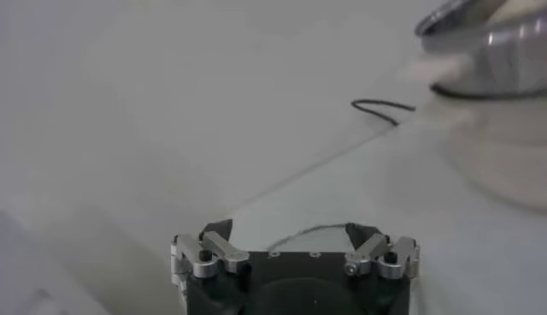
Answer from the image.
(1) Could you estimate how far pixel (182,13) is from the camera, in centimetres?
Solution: 52.7 cm
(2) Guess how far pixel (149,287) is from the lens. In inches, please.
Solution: 29.0 in
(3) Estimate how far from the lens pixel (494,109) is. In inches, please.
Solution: 11.1 in
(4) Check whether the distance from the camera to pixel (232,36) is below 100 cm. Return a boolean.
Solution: true
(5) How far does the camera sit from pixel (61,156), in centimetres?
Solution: 60.5 cm
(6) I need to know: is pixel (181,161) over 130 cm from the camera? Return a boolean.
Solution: false
